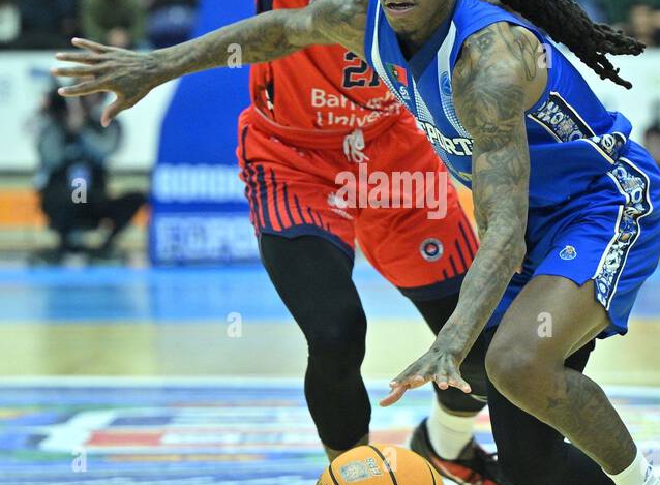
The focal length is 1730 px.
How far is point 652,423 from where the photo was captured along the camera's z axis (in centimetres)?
774

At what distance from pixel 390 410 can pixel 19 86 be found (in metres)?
9.33

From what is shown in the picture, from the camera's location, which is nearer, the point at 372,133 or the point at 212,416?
the point at 372,133

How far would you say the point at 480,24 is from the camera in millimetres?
4683

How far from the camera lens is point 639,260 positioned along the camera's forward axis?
497cm

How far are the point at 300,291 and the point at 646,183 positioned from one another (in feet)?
3.67

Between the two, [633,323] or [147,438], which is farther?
[633,323]

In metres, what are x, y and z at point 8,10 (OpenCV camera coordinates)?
(-3.29, -2.38, 17.87)

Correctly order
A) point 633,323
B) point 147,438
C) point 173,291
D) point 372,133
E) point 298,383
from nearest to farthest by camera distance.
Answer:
point 372,133, point 147,438, point 298,383, point 633,323, point 173,291

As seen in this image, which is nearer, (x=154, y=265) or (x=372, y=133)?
(x=372, y=133)

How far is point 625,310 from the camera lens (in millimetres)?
4923

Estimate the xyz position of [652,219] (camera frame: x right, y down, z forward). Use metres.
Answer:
(0.95, -0.07, 5.06)

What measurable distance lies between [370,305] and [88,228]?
12.6ft

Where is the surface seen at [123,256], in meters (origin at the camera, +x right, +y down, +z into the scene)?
(-1.86, 0.13, 15.66)

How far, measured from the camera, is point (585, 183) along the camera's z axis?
498cm

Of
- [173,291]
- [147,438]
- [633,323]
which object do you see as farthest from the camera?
[173,291]

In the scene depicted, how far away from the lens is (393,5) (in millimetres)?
4644

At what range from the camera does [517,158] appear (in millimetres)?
4528

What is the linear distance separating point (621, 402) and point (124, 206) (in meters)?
7.96

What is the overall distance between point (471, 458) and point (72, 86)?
1.90 meters

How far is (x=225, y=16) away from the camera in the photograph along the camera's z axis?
1396cm

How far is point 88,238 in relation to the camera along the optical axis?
1684cm

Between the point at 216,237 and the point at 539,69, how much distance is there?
10415 mm
